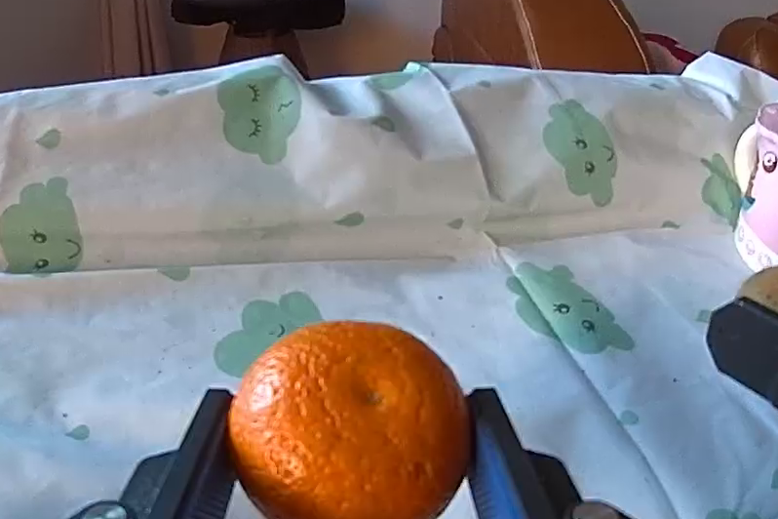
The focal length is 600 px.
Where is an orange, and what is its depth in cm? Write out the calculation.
Location: (347, 423)
Opposite edges: (229, 436), (470, 436)
Span in pixels = 470 - 229 = 241 px
Actual span: about 4.2 cm
Depth = focal length * actual span / span in pixels = 600 * 4.2 / 241 = 10.5 cm
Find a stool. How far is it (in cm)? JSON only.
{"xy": [260, 10], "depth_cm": 177.5}
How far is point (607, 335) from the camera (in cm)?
23.2
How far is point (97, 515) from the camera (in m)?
0.075
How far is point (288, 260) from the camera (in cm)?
27.1
